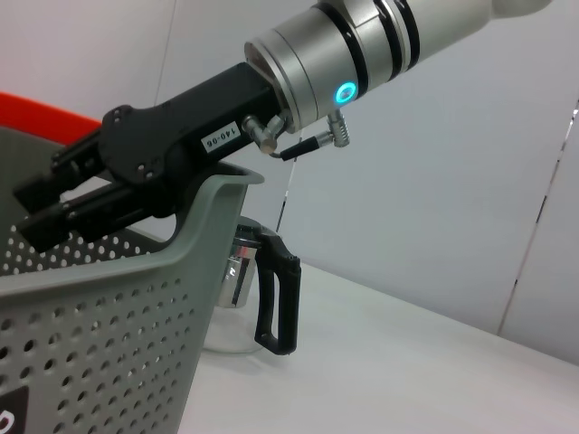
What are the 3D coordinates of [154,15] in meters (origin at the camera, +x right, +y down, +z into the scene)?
(-0.167, -0.267, 0.723)

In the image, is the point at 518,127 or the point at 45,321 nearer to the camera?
the point at 45,321

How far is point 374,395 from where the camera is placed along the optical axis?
0.523 meters

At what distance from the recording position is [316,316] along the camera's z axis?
70.0 centimetres

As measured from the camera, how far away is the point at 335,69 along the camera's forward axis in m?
0.316

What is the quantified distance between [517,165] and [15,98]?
678mm

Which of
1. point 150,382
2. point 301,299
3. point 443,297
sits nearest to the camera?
point 150,382

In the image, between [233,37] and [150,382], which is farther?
[233,37]

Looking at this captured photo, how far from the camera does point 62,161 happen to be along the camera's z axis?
1.128 feet

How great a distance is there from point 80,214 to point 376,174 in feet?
2.093

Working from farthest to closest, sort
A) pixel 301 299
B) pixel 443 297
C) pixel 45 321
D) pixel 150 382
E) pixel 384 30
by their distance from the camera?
pixel 443 297 → pixel 301 299 → pixel 384 30 → pixel 150 382 → pixel 45 321

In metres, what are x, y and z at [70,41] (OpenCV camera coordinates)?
(-0.288, -0.244, 0.756)

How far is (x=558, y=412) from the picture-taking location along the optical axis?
60.2cm

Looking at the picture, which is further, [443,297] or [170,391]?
[443,297]

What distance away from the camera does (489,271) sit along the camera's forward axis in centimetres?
84.3

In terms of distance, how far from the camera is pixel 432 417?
1.679 ft

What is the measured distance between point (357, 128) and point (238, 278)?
1.490 ft

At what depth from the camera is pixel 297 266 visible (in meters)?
0.491

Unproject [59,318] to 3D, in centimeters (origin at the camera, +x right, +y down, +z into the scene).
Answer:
(-8.0, 3.5, 19.8)

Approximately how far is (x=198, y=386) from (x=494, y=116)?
601mm

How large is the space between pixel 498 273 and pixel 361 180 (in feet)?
0.828

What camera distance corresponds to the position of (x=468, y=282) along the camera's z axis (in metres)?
0.856

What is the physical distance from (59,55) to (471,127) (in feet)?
1.972
